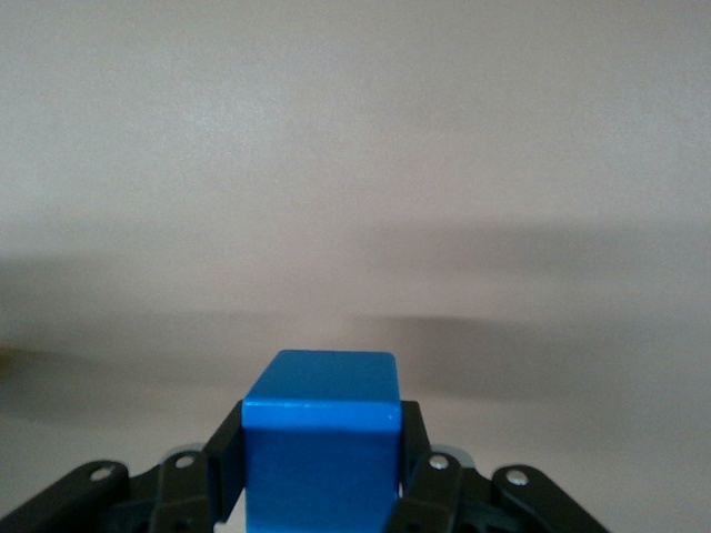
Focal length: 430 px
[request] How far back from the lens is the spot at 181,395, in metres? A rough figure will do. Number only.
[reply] 0.31
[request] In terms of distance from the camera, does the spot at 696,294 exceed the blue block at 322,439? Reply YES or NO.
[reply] YES.
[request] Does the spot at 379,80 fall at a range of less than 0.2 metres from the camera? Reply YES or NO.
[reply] NO.
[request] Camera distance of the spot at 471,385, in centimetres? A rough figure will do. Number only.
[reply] 29
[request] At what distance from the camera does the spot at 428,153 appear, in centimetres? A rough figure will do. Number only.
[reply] 26
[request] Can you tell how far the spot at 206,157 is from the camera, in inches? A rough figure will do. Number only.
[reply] 11
